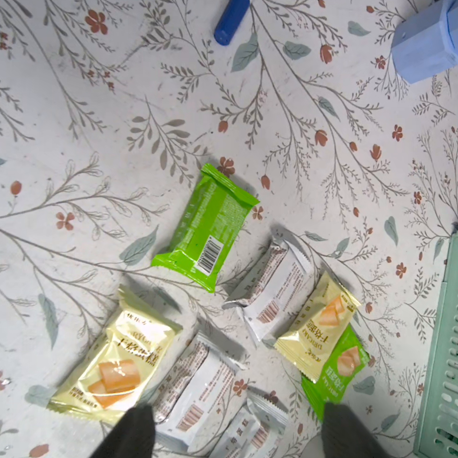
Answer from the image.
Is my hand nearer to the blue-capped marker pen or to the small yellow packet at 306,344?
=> small yellow packet
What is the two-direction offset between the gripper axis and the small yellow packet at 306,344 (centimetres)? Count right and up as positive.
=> 6.4, -11.7
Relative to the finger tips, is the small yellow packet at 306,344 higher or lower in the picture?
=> higher
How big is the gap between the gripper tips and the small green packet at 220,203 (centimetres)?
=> 17.1
